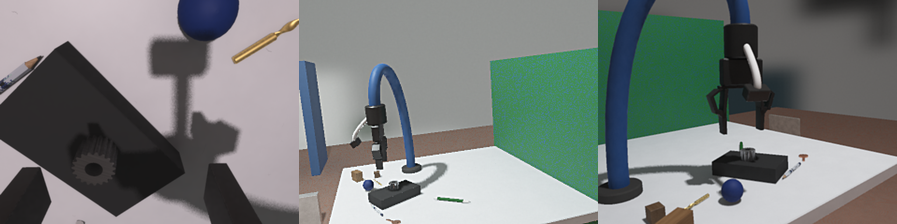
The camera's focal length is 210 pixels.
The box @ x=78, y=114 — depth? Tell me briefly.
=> Roughly 6.8 in.
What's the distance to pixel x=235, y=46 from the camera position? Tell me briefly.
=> The depth is 7.4 in.
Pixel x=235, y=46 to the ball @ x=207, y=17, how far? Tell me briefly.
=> About 2.5 in apart.
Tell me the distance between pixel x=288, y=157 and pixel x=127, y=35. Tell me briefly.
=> roughly 9.1 in
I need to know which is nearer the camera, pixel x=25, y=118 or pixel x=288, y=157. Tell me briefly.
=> It looks like pixel x=25, y=118 is nearer.
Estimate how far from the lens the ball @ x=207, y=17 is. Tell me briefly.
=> Its depth is about 5.4 in.
